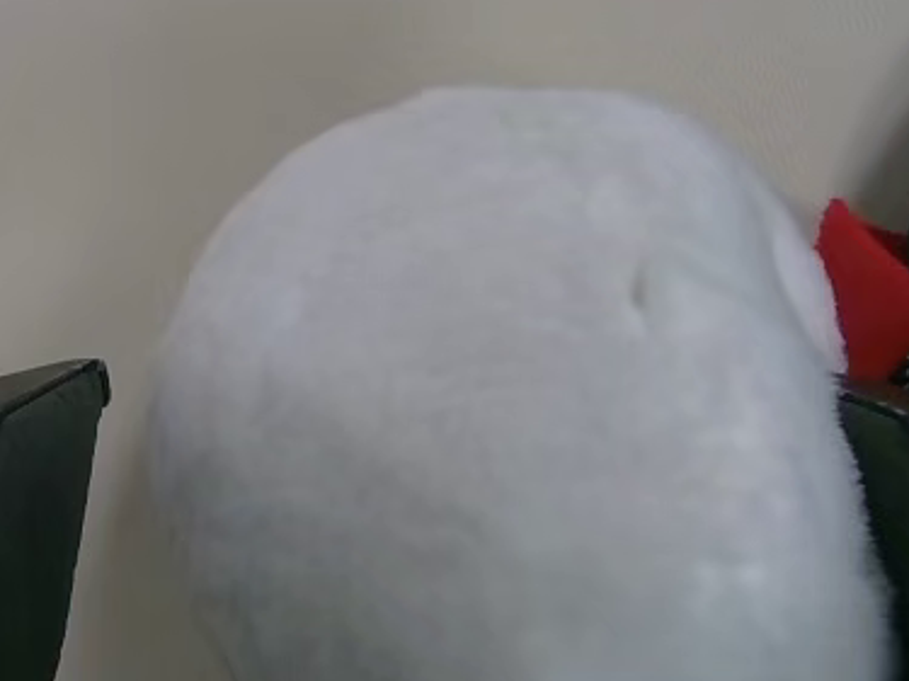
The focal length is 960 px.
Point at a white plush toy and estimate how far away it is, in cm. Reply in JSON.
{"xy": [512, 454], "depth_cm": 7.3}
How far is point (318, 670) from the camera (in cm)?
7.5
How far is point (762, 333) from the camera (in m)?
0.079
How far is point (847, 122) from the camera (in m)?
0.126
